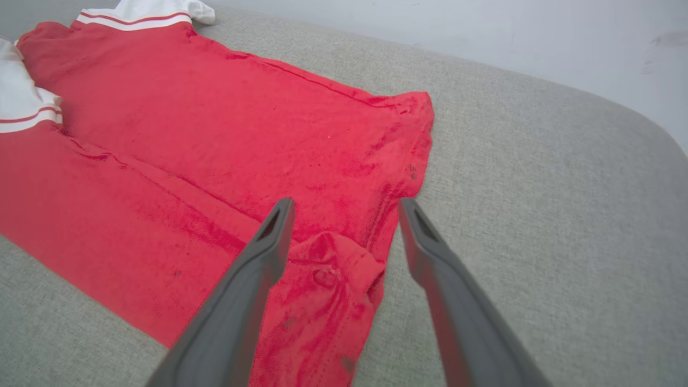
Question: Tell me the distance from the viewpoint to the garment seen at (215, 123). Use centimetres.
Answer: 21.8 centimetres

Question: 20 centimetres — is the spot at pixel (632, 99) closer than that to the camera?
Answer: nope

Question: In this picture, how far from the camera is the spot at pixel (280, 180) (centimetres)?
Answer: 19.2 centimetres

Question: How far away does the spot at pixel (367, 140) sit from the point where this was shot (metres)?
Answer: 0.214 metres

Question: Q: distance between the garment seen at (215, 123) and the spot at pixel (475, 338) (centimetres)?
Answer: 22.9 centimetres

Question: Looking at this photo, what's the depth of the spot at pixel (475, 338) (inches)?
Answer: 2.3 inches

